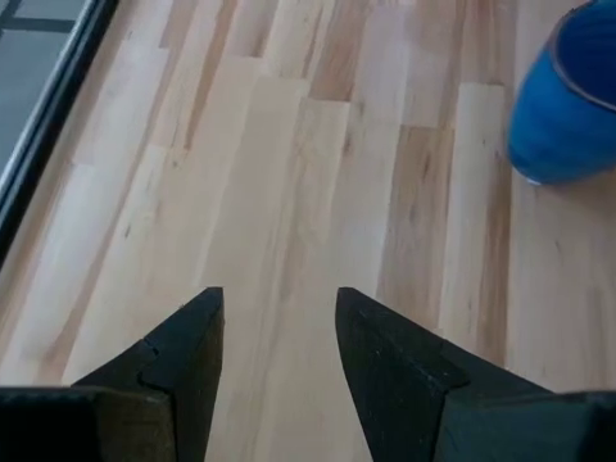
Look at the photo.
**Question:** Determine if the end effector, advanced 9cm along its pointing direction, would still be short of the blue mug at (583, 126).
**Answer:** Yes

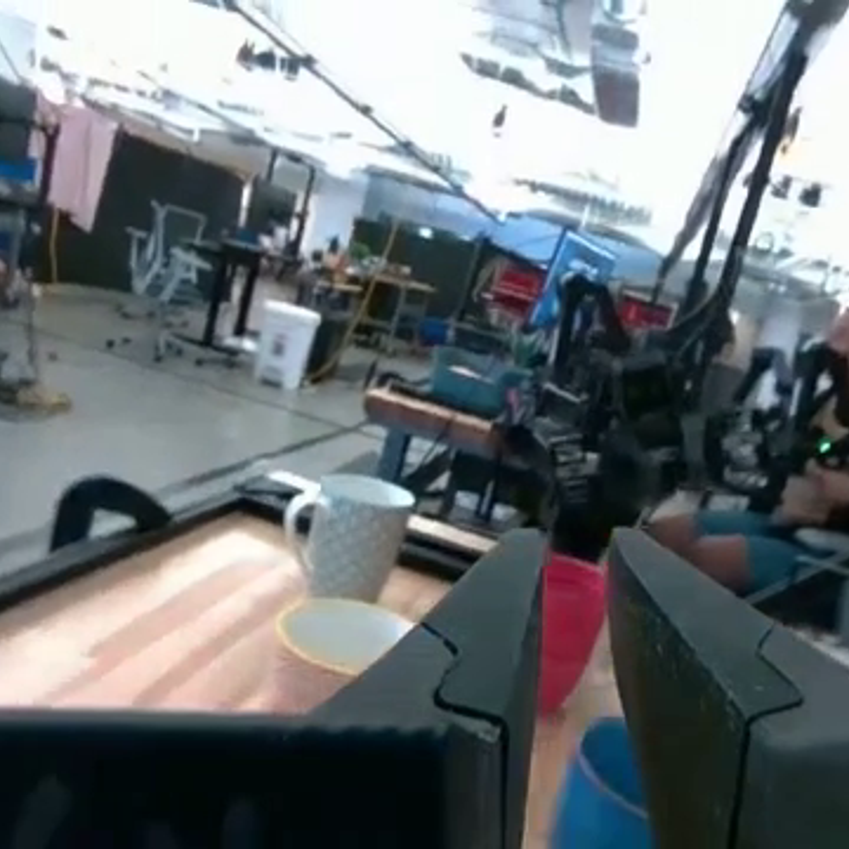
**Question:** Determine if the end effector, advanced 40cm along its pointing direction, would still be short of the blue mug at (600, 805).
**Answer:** No

